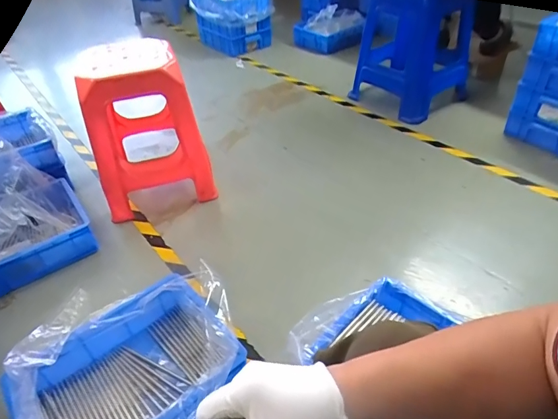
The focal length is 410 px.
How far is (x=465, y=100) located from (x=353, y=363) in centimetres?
162.2

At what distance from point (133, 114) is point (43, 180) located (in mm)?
411

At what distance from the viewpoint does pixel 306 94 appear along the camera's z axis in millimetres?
2174

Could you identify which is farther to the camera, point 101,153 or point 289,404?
point 101,153

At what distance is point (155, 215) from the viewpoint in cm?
136.0

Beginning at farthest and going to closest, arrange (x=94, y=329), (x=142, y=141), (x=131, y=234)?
(x=142, y=141) > (x=131, y=234) > (x=94, y=329)

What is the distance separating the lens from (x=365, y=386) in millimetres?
320

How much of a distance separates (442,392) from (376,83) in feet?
6.002

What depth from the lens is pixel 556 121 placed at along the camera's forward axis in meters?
1.224

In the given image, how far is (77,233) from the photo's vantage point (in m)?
1.236

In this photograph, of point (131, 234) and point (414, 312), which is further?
point (131, 234)

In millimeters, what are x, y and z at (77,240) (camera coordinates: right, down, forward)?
(-607, 94, 1236)

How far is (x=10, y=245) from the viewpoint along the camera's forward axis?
1.190 metres

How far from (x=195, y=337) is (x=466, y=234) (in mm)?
939

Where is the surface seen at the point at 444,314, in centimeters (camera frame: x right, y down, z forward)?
(35.3, 22.5, 87.7)

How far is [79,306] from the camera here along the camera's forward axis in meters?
0.945

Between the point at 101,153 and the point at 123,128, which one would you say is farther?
the point at 123,128

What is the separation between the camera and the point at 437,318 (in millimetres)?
886

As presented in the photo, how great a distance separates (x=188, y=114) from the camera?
1.334 metres

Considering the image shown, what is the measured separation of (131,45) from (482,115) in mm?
1478

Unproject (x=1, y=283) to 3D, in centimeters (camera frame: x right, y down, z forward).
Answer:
(-78.8, 21.1, 116.5)

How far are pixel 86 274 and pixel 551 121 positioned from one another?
1.482m

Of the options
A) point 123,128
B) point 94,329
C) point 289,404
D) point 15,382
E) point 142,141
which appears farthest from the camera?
point 142,141
